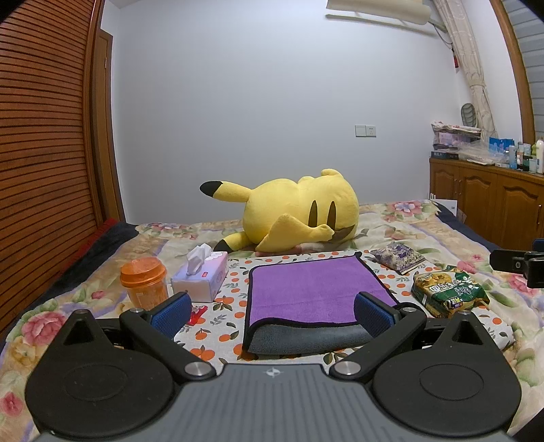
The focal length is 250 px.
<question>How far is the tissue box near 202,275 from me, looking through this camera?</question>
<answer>Roughly 19.7 inches.</answer>
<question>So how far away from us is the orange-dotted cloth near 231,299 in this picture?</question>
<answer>Roughly 20.0 inches.</answer>
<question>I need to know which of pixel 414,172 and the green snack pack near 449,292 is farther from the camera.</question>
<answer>Pixel 414,172.</answer>
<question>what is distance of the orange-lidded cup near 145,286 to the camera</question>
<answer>Roughly 13.5 inches.</answer>
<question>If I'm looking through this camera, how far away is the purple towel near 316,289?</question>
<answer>Roughly 20.5 inches.</answer>
